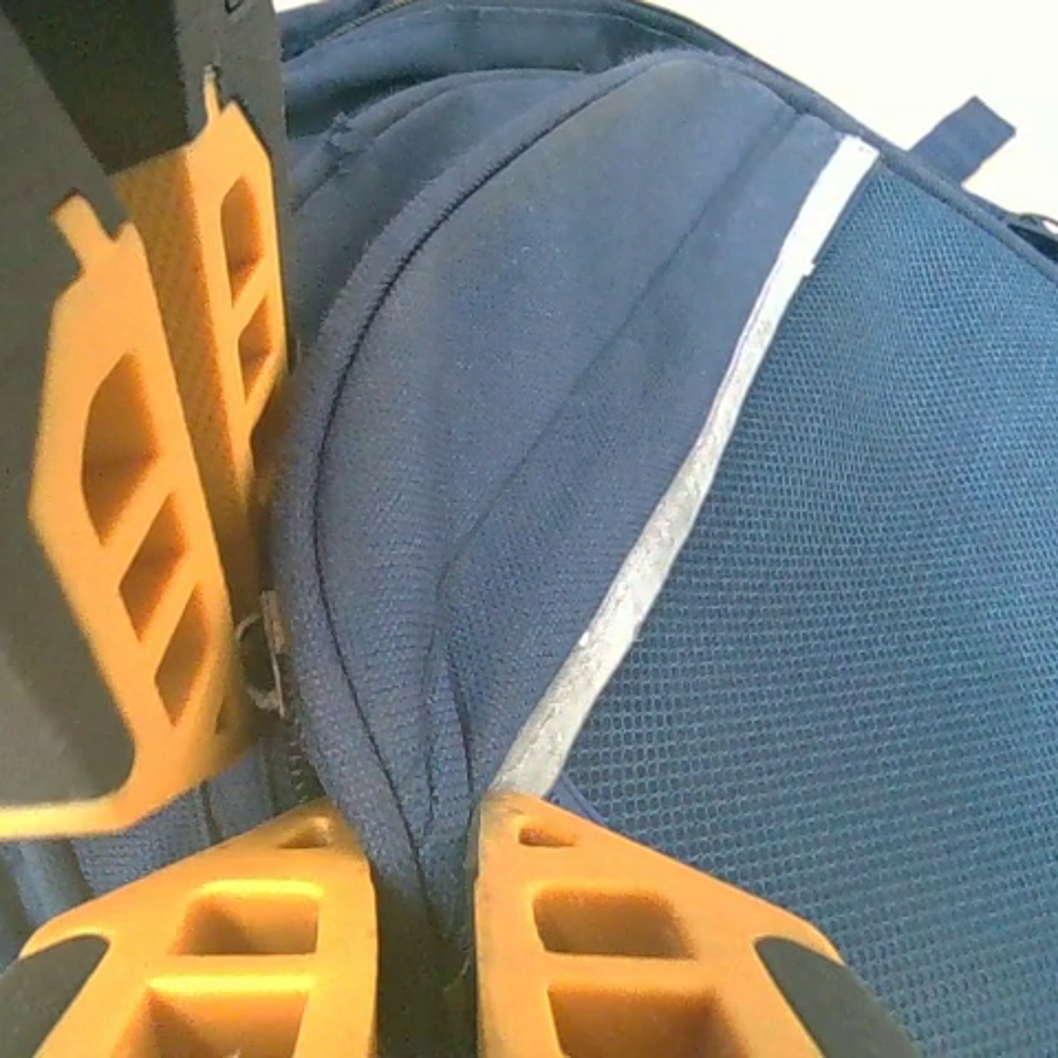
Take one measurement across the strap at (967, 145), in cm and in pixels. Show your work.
Physical span ~ 2.1 cm
Opposite edges: (944, 120), (983, 162)
Span in the image = sqrt((983 - 944)**2 + (162 - 120)**2) = 57 px
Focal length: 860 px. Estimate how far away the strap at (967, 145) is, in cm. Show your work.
Depth = focal length * physical span / span in the image = 860 * 2.1 / 57 = 31.7 cm
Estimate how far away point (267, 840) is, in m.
0.079
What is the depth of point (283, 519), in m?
0.091
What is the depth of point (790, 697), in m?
0.129
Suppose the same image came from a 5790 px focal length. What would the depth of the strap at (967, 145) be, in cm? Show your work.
Depth = focal length * physical span / span in the image = 5790 * 2.1 / 57 = 213.3 cm
